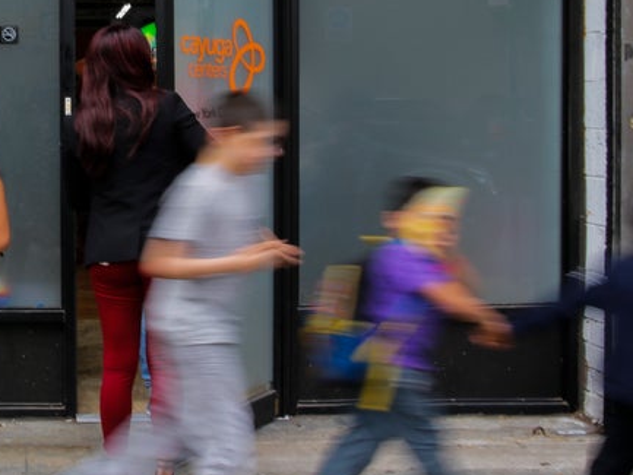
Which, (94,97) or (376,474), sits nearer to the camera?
(94,97)

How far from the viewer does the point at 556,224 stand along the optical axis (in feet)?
20.0

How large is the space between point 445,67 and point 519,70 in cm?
38

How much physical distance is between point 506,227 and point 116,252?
2.47 m

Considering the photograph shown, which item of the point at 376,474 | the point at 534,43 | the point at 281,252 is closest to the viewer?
the point at 281,252

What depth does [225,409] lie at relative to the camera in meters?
3.69

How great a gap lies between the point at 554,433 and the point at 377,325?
222 cm

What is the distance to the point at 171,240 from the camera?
3.62 metres

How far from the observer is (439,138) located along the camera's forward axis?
5985 millimetres

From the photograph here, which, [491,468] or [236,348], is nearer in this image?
[236,348]

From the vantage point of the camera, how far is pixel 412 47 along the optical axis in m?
5.94

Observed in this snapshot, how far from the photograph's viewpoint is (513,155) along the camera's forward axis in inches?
239

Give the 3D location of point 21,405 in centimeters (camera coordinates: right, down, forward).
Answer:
(-146, 83, 577)

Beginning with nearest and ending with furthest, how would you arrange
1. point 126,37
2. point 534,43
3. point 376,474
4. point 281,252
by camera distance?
point 281,252, point 126,37, point 376,474, point 534,43

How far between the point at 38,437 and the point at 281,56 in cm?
216

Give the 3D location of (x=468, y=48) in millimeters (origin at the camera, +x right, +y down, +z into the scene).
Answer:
(760, -943, 5977)

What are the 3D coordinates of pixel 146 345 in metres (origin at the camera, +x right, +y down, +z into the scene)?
(-0.69, 0.44, 4.82)

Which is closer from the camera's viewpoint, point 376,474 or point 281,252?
point 281,252

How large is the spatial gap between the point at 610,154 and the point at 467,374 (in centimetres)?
131

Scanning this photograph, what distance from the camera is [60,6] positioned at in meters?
5.66

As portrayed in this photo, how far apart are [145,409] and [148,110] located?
2.22m

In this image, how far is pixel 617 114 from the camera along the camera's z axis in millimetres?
5702

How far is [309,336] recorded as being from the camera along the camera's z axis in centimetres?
582
